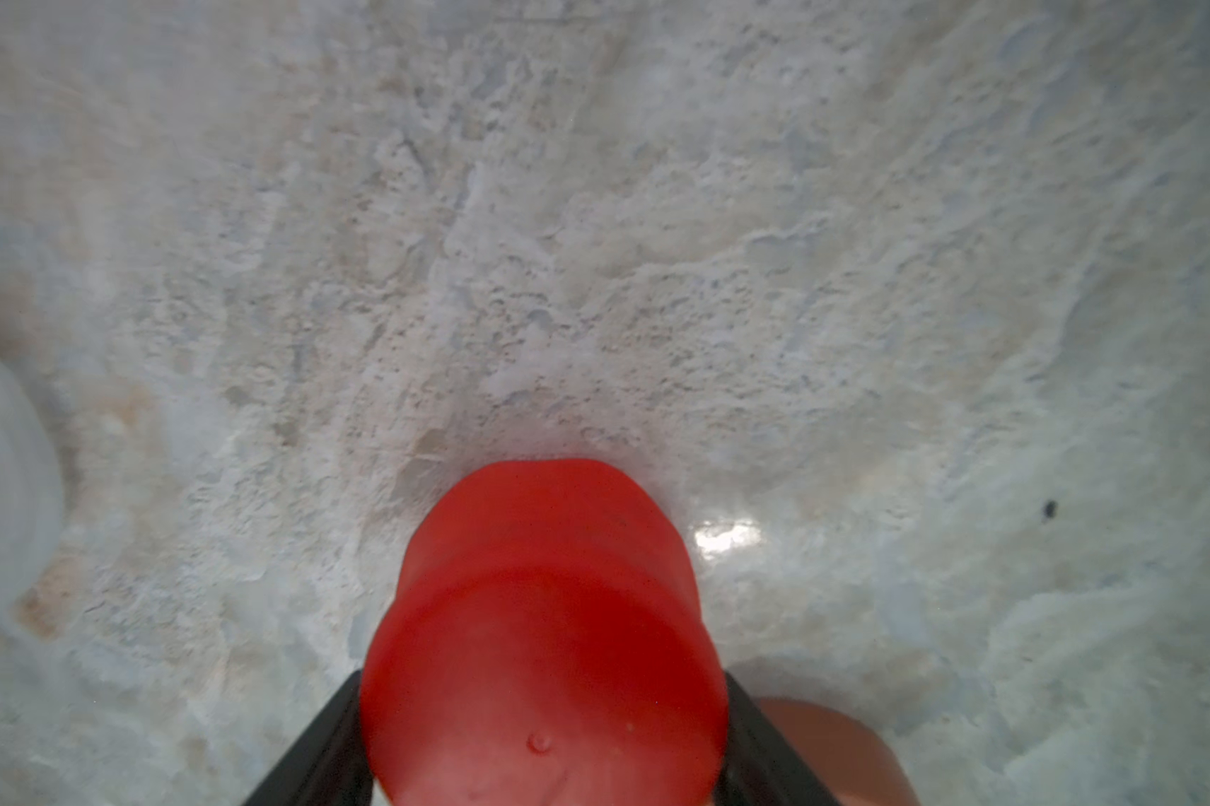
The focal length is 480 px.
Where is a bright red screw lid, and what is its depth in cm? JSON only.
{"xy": [544, 696], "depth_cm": 7.4}
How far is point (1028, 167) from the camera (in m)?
0.09
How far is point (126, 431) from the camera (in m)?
0.12
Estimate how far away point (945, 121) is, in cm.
8.3
